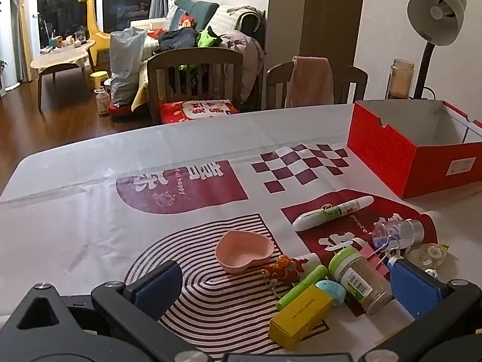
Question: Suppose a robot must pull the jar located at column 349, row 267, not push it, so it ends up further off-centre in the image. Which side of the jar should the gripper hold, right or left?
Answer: right

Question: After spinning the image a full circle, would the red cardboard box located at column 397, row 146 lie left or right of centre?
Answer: right

